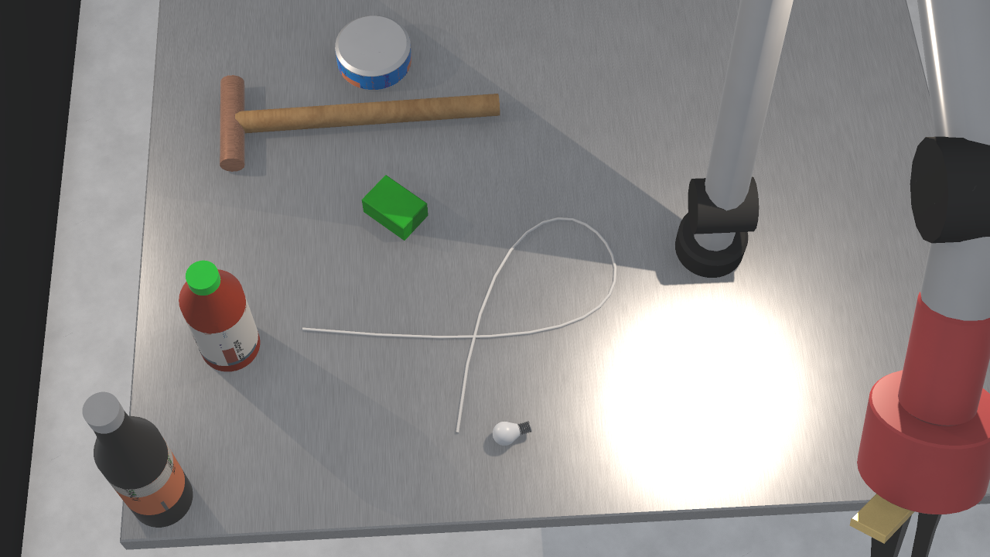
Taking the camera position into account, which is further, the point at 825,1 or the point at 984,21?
the point at 825,1

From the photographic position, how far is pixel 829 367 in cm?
135.5

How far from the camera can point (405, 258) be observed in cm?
140.9

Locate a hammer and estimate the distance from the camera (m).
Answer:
(332, 116), 1.463 m

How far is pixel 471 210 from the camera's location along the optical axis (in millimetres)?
1436

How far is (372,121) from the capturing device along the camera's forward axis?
147.0 centimetres

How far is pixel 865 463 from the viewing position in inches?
31.08

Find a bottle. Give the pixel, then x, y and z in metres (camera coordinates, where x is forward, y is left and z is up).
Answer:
(219,317), at (1.249, 0.259, -0.037)

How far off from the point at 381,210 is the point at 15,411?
2.755 ft

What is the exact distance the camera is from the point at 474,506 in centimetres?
128.5

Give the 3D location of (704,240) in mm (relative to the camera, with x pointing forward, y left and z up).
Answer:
(1366, -216, 39)

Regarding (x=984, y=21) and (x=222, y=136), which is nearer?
(x=984, y=21)

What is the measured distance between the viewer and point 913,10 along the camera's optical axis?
2415mm

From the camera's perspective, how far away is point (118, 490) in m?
1.184

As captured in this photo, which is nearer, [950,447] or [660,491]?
[950,447]

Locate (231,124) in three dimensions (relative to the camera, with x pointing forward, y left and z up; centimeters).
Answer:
(145.3, 28.8, 16.8)

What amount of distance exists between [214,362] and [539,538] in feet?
2.556

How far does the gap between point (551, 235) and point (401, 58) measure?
0.267m

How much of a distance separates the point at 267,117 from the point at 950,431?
909 millimetres
